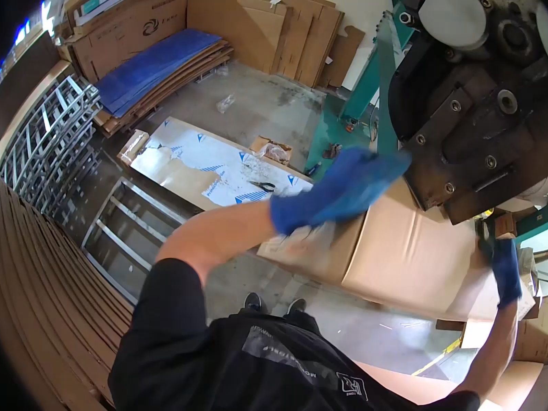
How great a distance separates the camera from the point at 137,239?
3.761ft

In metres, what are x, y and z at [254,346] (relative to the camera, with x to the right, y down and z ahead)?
(-0.027, 0.168, 0.210)

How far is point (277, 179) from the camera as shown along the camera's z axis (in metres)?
1.292

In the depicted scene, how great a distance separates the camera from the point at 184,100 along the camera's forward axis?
5.635 ft

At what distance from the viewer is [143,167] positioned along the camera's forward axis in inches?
49.18

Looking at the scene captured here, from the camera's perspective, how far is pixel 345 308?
48.83 inches

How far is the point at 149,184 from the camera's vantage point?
135.9 cm

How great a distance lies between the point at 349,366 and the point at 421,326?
1.676m

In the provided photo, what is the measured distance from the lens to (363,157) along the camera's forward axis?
20.1 centimetres

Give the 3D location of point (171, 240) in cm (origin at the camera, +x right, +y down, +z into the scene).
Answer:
(-14.0, 4.6, 26.0)

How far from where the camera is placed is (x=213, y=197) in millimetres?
1223

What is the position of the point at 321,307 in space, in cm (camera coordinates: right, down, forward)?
(29.8, 66.4, 122.7)

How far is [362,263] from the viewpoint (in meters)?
0.192
